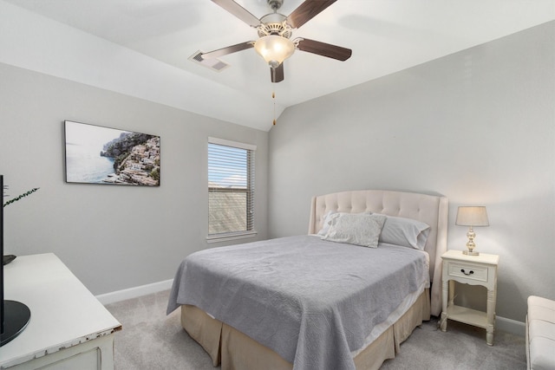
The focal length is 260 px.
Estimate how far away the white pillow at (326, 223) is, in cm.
337.0
